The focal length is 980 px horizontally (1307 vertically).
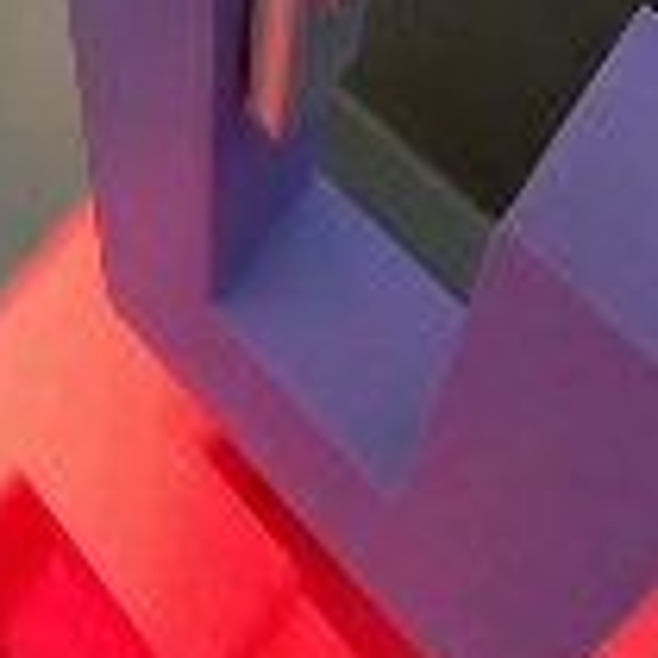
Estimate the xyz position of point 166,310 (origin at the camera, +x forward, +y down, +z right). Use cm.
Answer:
(19.1, -0.3, -3.2)

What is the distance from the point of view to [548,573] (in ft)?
0.478

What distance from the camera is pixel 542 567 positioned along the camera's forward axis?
0.146 m

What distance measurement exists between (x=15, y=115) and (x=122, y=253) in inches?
7.20

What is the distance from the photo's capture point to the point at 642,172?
11.2cm

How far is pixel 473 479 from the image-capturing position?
0.479 feet

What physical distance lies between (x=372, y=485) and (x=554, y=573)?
35 millimetres

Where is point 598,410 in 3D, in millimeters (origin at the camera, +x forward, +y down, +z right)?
(117, 6, 29)

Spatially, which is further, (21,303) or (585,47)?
(585,47)

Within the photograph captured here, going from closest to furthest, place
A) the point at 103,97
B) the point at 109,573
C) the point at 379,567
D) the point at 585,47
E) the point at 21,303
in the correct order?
the point at 103,97 < the point at 379,567 < the point at 109,573 < the point at 21,303 < the point at 585,47

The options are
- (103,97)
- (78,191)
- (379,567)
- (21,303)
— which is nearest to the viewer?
(103,97)

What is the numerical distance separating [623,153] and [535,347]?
19mm

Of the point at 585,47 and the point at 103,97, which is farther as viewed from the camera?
the point at 585,47

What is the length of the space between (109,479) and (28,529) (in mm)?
34

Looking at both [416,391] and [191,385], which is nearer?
[416,391]

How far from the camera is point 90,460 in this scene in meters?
0.244

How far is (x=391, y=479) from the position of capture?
0.168 metres

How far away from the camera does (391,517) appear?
17.1 centimetres

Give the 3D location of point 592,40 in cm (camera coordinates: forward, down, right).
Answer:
(29.1, -6.3, 7.4)

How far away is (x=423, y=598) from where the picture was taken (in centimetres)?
18.0

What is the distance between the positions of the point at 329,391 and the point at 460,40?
0.167m

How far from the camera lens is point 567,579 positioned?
143mm
